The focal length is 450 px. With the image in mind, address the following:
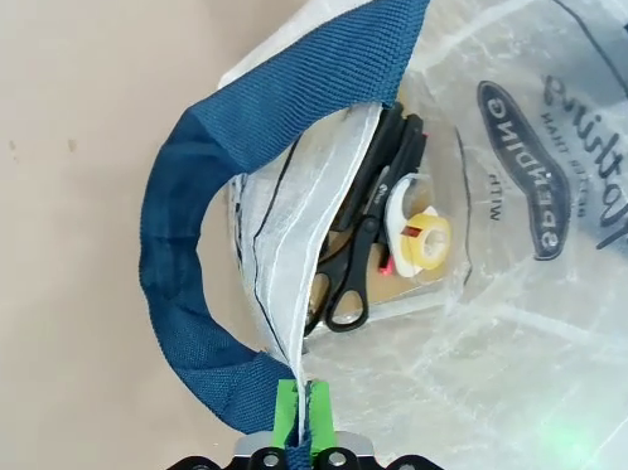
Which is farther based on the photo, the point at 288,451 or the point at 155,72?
the point at 155,72

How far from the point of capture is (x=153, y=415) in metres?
0.374

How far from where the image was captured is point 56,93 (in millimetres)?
342

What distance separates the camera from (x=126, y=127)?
1.179 feet

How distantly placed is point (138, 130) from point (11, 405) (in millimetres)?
278

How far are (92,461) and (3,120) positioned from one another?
1.066ft

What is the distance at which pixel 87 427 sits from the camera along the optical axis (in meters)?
0.358

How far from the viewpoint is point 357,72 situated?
0.403 ft

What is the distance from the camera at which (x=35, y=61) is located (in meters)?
0.334

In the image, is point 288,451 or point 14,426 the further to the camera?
point 14,426

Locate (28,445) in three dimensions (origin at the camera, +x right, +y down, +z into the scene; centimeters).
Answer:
(-27.7, 19.2, 34.3)

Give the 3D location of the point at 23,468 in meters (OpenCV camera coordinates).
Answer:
(-0.290, 0.219, 0.341)

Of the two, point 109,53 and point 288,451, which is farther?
point 109,53

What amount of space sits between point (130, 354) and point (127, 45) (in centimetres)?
27.0

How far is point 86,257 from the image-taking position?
356mm

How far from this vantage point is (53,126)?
0.343 metres

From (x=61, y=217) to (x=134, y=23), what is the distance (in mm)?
180
